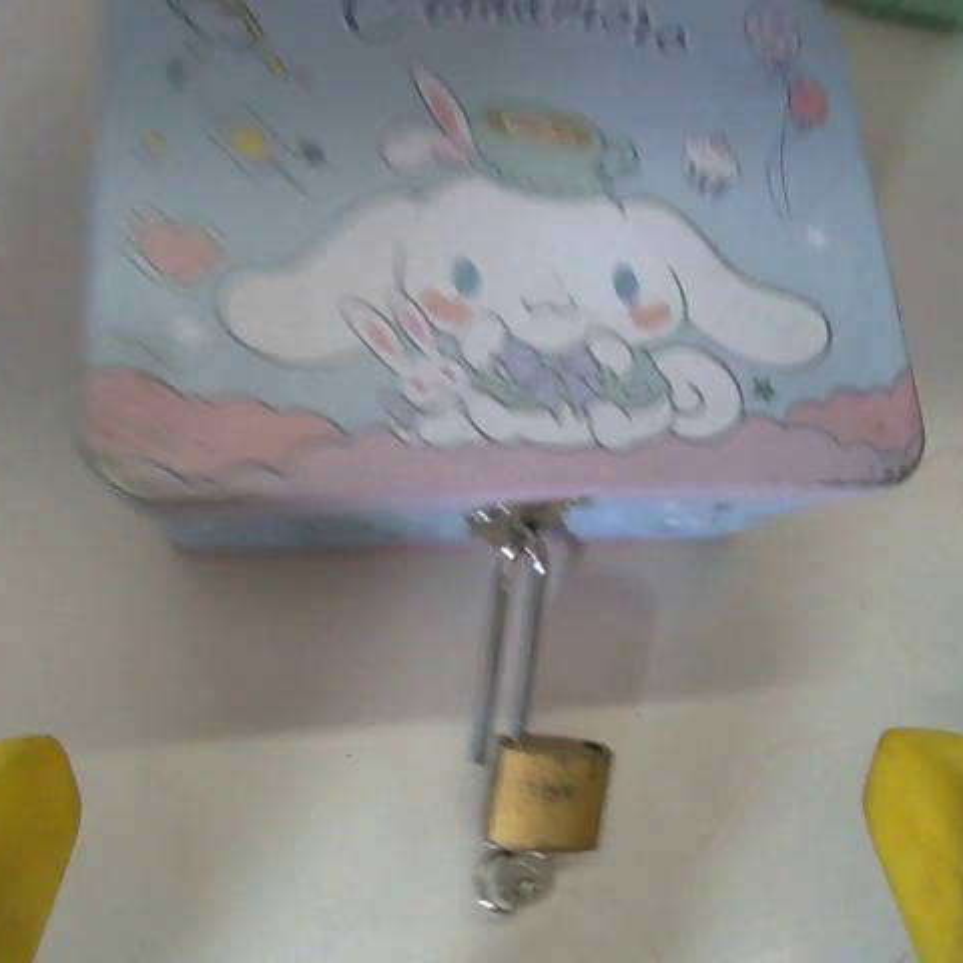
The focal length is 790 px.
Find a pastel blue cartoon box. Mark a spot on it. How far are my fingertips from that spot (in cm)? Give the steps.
Where the fingertips would meet: pixel (471, 770), depth ≈ 9.3 cm
Pastel blue cartoon box: pixel (440, 259), depth ≈ 16.0 cm
Forward = object depth − fingertip depth = 16.0 − 9.3 = 6.7 cm
Right of the fingertips ≈ -0.5 cm
Down from the fingertips ≈ -7.9 cm
Total distance = √(forward² + right² + down²) = √(6.7² + (-0.5)² + (-7.9)²) = 10.4 cm
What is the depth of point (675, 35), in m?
0.19
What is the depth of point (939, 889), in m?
0.08
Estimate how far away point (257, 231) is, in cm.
15.4
